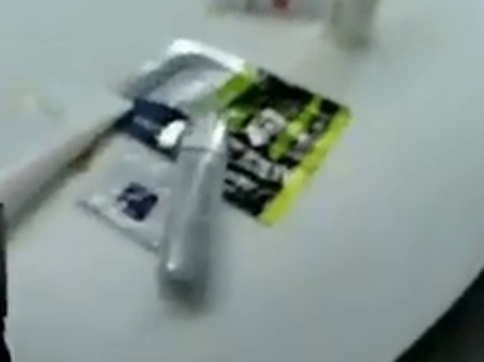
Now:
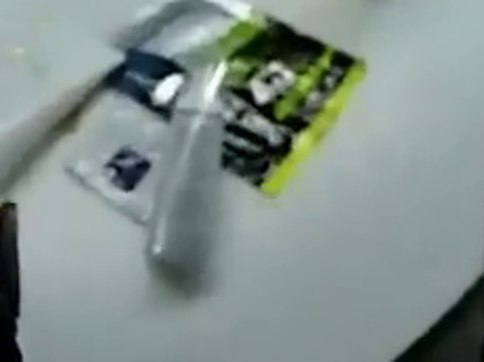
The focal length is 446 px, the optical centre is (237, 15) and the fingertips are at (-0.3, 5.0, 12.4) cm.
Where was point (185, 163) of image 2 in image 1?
[194, 194]
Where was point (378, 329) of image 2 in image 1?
[372, 339]
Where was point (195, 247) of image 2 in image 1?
[204, 267]
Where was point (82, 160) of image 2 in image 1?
[95, 194]
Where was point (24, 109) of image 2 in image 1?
[37, 149]
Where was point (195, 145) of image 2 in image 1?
[203, 178]
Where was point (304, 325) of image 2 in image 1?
[303, 337]
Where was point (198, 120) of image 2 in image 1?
[205, 156]
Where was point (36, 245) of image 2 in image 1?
[53, 267]
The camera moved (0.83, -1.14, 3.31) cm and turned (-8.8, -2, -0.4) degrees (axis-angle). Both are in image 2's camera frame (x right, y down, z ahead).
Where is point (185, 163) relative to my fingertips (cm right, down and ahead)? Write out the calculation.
In image 1: (194, 194)
Lens distortion: too large to triangulate
Depth ≈ 20.4 cm
Right of the camera ≈ -2.5 cm
Down from the camera ≈ 7.1 cm
Offset = (right, down, depth) − fingertips = (-2.5, 7.1, 20.4) − (-0.3, 5.0, 12.4) = (-2.2, 2.1, 8.0) cm
If I closed now, would that point be between the fingertips? no
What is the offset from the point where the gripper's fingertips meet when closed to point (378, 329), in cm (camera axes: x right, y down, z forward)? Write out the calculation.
In image 1: (372, 339)
Lens distortion: significant, but it mostly cancels in the depth
With the camera's turn undone = (372, 339) rotated by (8.8, 2, 0.4) degrees = (374, 248)
Disparity in y = 248 − 329 = -81 px
Pixels from centre = 248 − 15 = 233 px
Depth = (focal length × move down − pixels from centre × move ahead) ÷ disparity = (446 × (-1.14) − 233 × 3.31) ÷ (-81) = (-508.44 − 771.23) ÷ (-81) = -1279.67 ÷ (-81) = 15.8 cm
Right of the camera ≈ 6.4 cm
Down from the camera ≈ 14.3 cm
Offset = (right, down, depth) − fingertips = (6.4, 14.3, 15.8) − (-0.3, 5.0, 12.4) = (6.7, 9.3, 3.4) cm
If I closed now, would that point be between the fingertips? no
